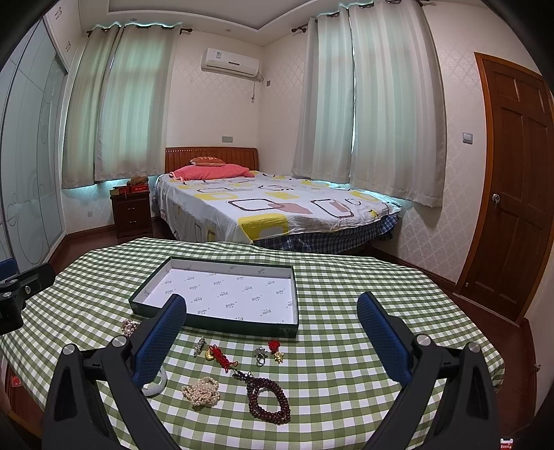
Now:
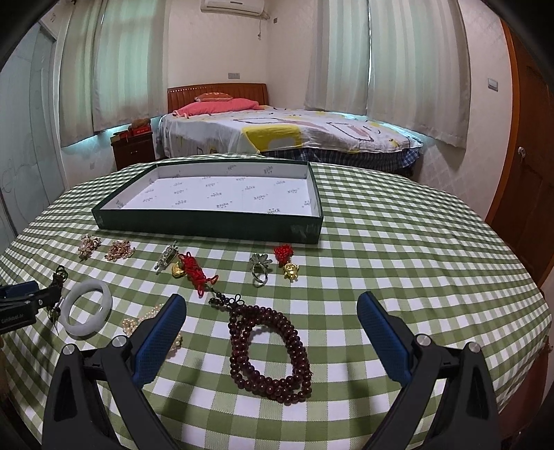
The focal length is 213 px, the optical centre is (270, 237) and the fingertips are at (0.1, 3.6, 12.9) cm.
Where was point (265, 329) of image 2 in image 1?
[265, 389]
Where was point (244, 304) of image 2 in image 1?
[253, 376]
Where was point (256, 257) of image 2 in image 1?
[258, 349]
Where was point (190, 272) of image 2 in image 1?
[219, 358]
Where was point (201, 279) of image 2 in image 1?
[226, 363]
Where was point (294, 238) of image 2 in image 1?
[280, 334]
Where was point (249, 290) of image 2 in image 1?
[255, 368]
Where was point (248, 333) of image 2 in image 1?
[256, 391]
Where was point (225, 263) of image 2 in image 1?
[238, 351]
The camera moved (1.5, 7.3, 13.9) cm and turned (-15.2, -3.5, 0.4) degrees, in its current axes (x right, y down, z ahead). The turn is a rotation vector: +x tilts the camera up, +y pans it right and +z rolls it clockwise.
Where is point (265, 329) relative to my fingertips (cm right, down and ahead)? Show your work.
Match in image 1: (265, 389)
Lens distortion: significant, but it mostly cancels in the depth
With the camera's turn undone = (265, 389) rotated by (15.2, 3.5, -0.4) degrees = (279, 316)
Parallax in x = 279 − 265 = 14 px
Pixels from centre = 279 − 270 = 9 px
Depth = (focal length × move right − pixels from centre × move ahead) / parallax = (213 × 1.5 − 9 × 13.9) / 14 = (319.5 − 125.1) / 14 = 194.4 / 14 = 13.9 cm
Right of the camera ≈ -0.4 cm
Down from the camera ≈ 6.5 cm
Offset = (right, down, depth) − fingertips = (-0.4, 6.5, 13.9) − (0.1, 3.6, 12.9) = (-0.5, 2.9, 1.0) cm
Between the fingers? no
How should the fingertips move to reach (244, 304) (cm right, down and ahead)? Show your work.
Match in image 1: (253, 376)
Lens distortion: significant, but it mostly cancels in the depth
With the camera's turn undone = (253, 376) rotated by (15.2, 3.5, -0.4) degrees = (268, 306)
Parallax in x = 268 − 244 = 24 px
Pixels from centre = 268 − 270 = -2 px
Depth = (focal length × move right − pixels from centre × move ahead) / parallax = (213 × 1.5 − (-2) × 13.9) / 24 = (319.5 − (-27.8)) / 24 = 347.3 / 24 = 14.5 cm
Right of the camera = (x − centre x) × depth / focal length = (244 − 270) × 14.5 / 213 = -1.8 cm
Down from the camera = (y − centre y) × depth / focal length = (304 − 237) × 14.5 / 213 = 4.6 cm
Offset = (right, down, depth) − fingertips = (-1.8, 4.6, 14.5) − (0.1, 3.6, 12.9) = (-1.9, 1.0, 1.6) cm
Between the fingers? maybe
